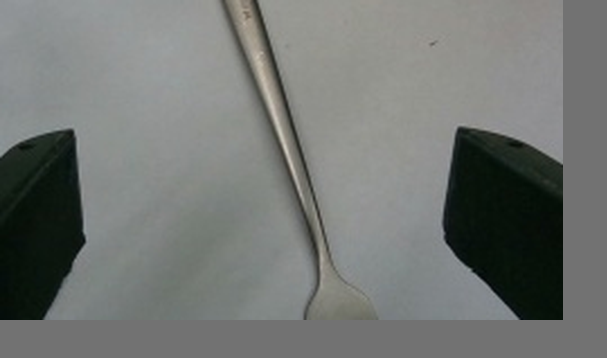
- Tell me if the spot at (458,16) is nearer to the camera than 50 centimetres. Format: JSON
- {"answer": true}
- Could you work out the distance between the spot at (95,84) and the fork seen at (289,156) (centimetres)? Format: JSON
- {"answer_cm": 7}
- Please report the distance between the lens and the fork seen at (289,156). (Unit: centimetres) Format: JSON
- {"answer_cm": 17}
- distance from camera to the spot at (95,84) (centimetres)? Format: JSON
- {"answer_cm": 16}
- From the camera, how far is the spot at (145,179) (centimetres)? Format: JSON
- {"answer_cm": 16}
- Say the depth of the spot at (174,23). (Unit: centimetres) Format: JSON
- {"answer_cm": 17}
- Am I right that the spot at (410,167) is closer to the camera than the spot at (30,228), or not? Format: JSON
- {"answer": false}
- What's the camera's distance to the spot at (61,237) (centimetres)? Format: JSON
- {"answer_cm": 8}
